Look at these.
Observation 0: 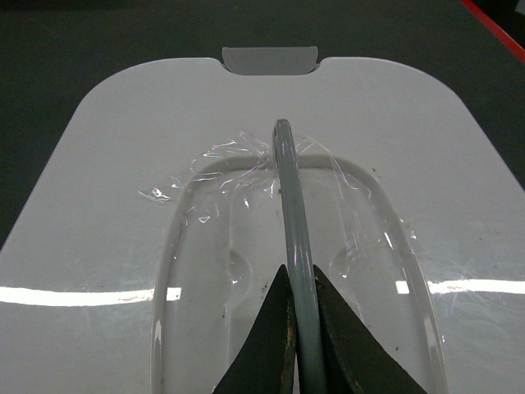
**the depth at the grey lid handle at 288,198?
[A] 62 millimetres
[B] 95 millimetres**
B

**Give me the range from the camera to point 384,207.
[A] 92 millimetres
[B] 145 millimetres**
B

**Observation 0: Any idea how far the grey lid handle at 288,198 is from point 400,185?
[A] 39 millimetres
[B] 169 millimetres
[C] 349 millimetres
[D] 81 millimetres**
D

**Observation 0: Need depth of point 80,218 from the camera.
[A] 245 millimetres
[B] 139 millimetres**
B

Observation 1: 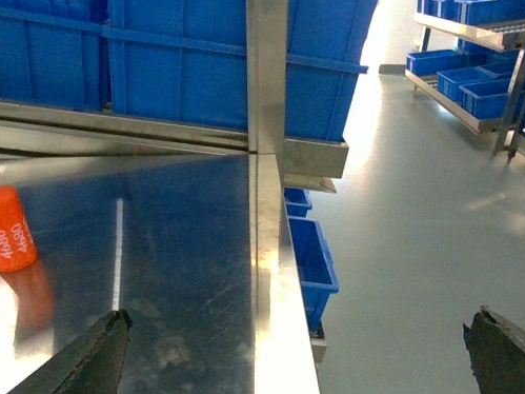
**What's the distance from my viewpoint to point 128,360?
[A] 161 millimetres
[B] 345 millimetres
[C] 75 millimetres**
B

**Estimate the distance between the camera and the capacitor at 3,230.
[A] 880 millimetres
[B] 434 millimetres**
B

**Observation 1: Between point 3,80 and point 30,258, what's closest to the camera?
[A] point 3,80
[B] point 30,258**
B

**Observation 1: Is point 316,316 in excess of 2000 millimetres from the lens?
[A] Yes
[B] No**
B

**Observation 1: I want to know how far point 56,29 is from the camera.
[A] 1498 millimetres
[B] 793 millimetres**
B

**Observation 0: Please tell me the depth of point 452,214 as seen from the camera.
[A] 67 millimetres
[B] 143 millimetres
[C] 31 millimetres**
B

